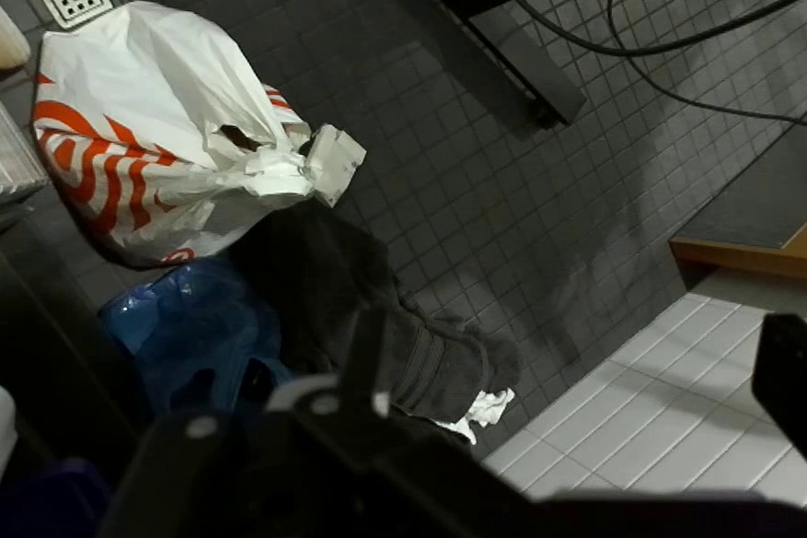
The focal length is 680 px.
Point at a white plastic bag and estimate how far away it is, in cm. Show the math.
Pixel: (148, 81)
Edge pixels: (94, 232), (242, 55)
Size in pixels = √((242 − 94)² + (232 − 55)²) = 231 px
Actual size ≈ 29.0 cm
Distance = focal length × actual size / size in pixels = 680 × 29.0 / 231 = 85.4 cm
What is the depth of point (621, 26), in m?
1.41
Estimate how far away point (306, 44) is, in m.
1.06
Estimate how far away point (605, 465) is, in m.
1.27
